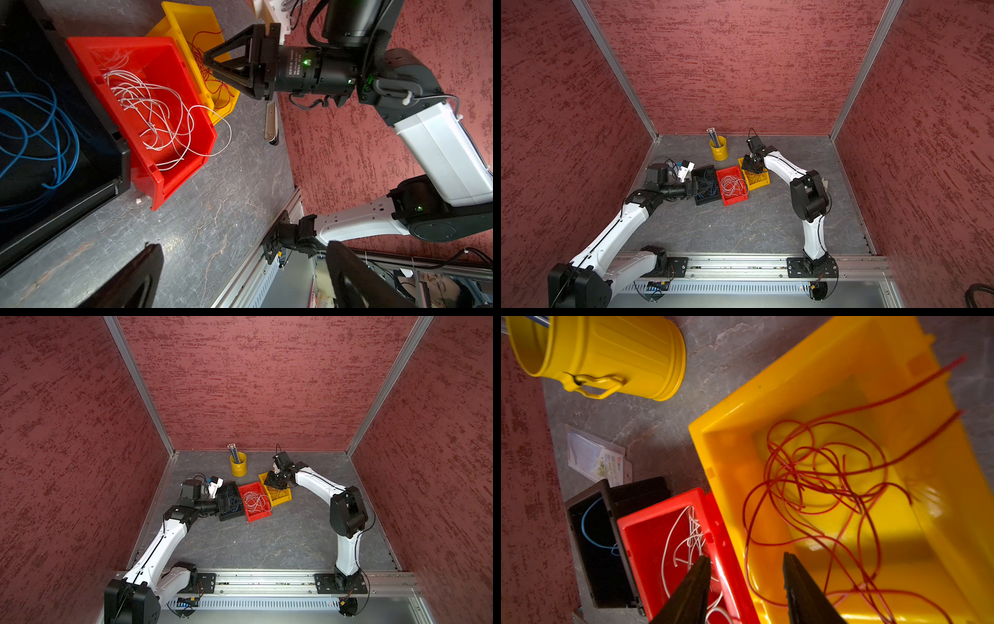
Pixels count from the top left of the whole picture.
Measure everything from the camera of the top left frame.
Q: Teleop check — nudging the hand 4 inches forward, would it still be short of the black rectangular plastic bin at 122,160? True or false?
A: false
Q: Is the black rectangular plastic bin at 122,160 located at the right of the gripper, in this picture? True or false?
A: false
